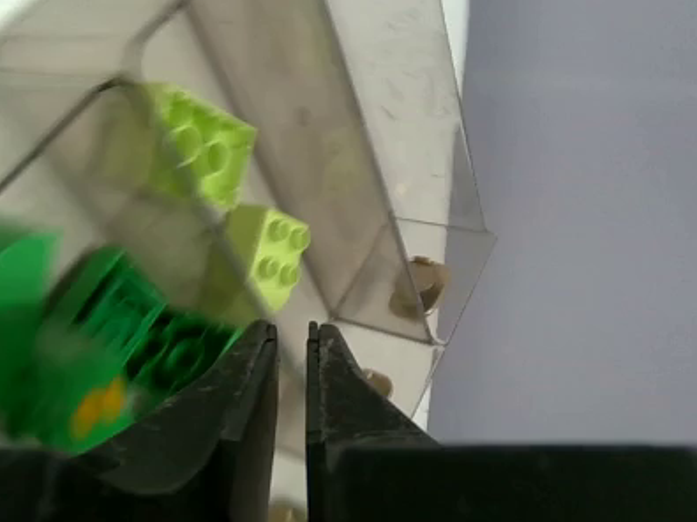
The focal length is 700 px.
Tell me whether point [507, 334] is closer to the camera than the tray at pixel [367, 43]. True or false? False.
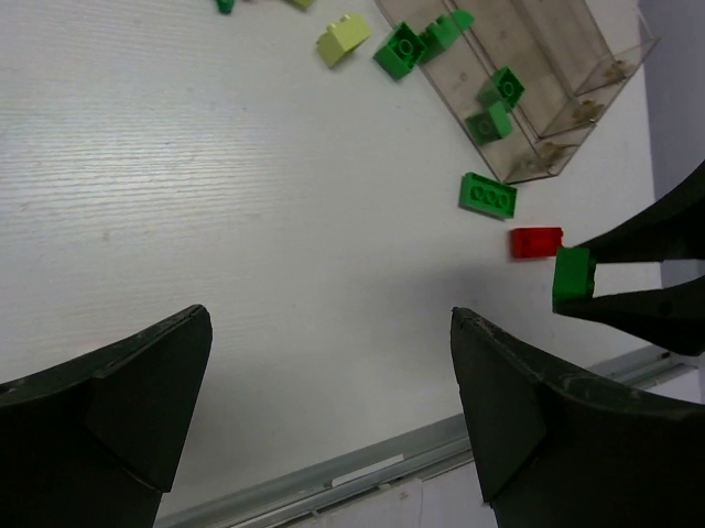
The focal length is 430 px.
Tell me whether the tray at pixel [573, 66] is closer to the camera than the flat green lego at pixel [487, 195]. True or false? False.
